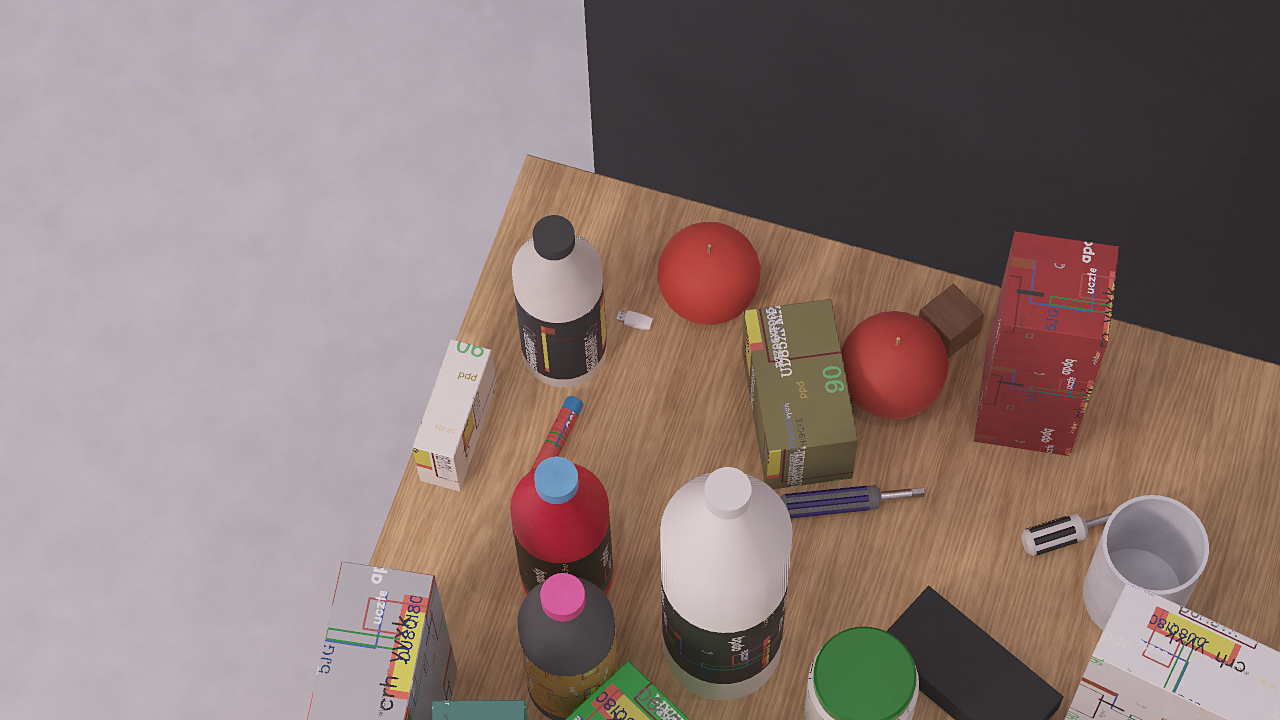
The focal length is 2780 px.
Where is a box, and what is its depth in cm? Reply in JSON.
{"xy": [799, 394], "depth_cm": 205.7}
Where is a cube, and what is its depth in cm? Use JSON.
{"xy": [953, 318], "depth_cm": 212.7}
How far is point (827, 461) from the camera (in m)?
2.071
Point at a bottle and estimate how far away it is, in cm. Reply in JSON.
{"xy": [566, 643], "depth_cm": 190.0}
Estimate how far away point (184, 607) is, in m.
2.758
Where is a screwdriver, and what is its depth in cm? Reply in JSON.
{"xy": [843, 500], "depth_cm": 208.3}
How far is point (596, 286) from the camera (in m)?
2.027
